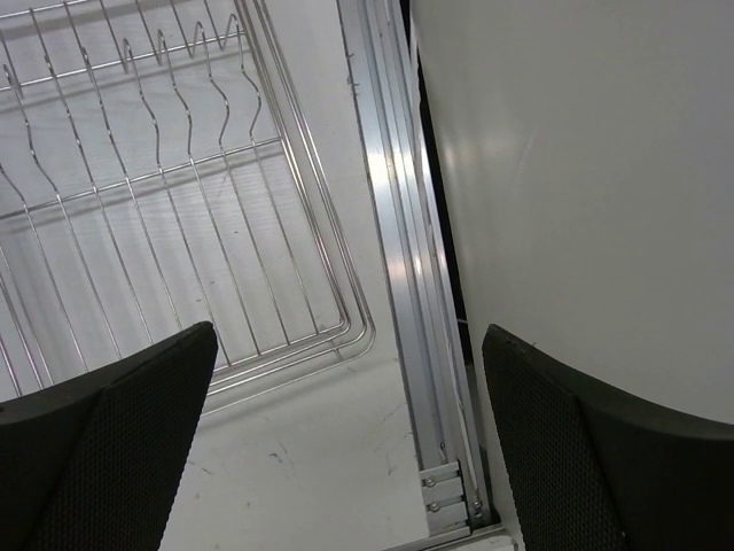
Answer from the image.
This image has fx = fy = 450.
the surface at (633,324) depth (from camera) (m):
0.272
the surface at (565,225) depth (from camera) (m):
0.320
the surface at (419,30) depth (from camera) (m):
0.519
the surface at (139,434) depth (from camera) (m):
0.099
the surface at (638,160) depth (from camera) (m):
0.246
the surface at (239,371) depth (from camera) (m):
0.454
